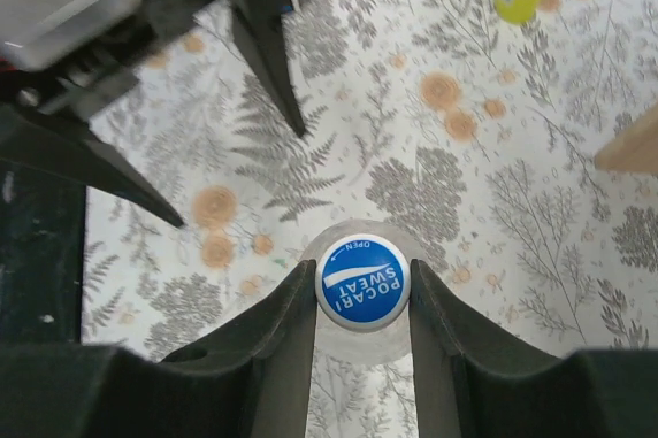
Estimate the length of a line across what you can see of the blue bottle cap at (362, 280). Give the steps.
Actual size ≈ 2.9 cm
Endpoints: (362, 233), (362, 331)
Size in pixels = 331 - 233 = 98 px
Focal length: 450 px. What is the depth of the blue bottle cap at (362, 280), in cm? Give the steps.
Depth = focal length * actual size / size in pixels = 450 * 2.9 / 98 = 13.3 cm
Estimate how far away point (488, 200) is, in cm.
40.6
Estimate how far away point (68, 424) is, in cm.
3.1
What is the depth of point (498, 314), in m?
0.38
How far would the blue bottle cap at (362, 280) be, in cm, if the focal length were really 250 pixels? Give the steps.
Depth = focal length * actual size / size in pixels = 250 * 2.9 / 98 = 7.4 cm
